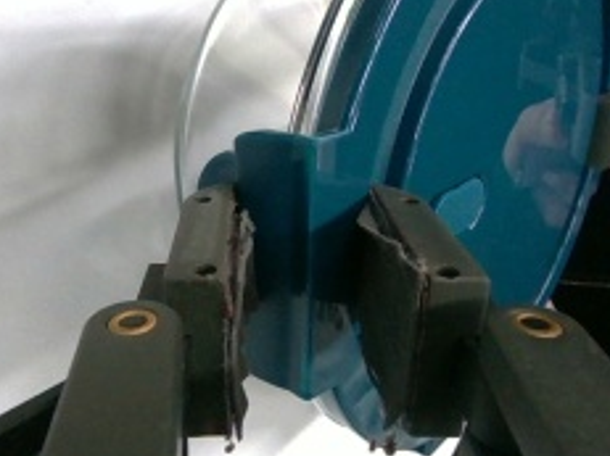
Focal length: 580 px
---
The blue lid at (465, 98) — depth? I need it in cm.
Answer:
13.7 cm
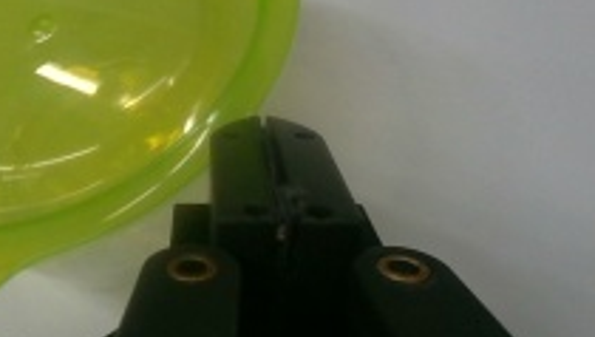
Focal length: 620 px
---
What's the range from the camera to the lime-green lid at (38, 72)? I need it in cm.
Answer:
12.4 cm
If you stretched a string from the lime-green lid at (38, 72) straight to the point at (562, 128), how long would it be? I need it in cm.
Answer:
13.4 cm
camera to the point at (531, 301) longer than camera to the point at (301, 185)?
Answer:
yes
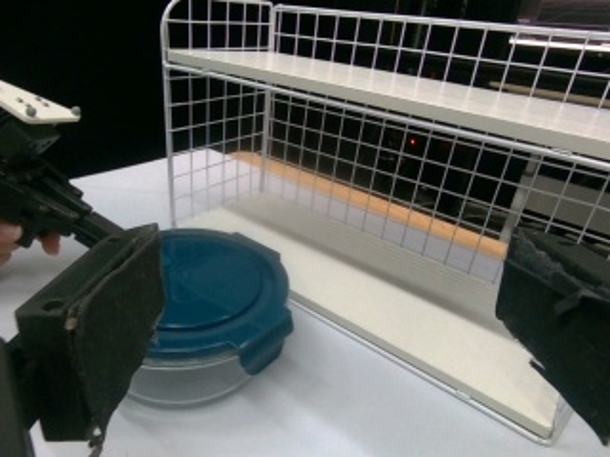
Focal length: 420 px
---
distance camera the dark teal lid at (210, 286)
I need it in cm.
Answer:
29.2 cm
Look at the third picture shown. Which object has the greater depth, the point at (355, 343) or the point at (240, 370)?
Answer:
the point at (355, 343)
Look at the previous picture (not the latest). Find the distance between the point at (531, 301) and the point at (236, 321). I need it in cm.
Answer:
10.9 cm
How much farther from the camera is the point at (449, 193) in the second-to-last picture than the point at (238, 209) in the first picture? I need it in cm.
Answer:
6.7 cm
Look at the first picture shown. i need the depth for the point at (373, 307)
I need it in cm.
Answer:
9.3 cm
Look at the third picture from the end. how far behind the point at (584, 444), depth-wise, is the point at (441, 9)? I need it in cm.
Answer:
5.8 cm
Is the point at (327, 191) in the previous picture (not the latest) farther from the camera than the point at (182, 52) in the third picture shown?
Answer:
no
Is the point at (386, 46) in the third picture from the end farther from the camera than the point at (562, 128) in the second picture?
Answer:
no
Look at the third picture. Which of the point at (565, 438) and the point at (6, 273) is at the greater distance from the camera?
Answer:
the point at (6, 273)
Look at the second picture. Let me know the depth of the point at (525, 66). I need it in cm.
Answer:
18.5 cm
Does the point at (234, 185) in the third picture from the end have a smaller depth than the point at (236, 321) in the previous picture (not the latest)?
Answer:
no
